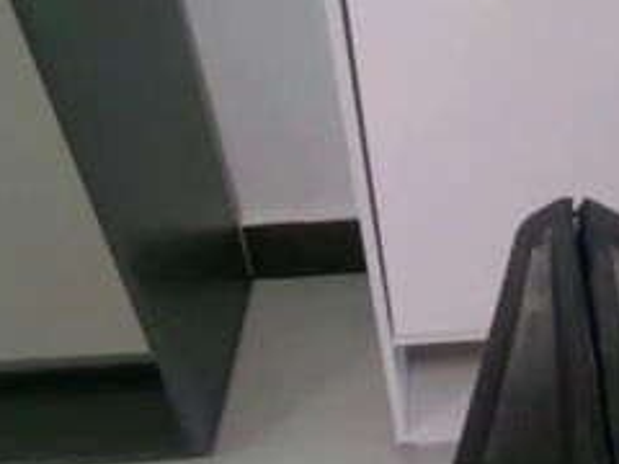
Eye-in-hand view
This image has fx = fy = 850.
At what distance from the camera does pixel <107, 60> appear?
Approx. 64.2 centimeters
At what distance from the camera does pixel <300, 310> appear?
Approx. 91.0 centimeters
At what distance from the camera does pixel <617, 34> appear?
Approx. 49.8 centimeters
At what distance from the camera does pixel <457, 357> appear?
Approx. 80.3 centimeters
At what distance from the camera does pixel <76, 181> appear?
Approx. 60.6 centimeters
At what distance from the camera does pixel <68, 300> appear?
Approx. 66.9 centimeters
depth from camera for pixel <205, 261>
Approx. 81.2 centimeters
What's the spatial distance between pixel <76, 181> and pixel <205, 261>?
Approx. 22.2 centimeters
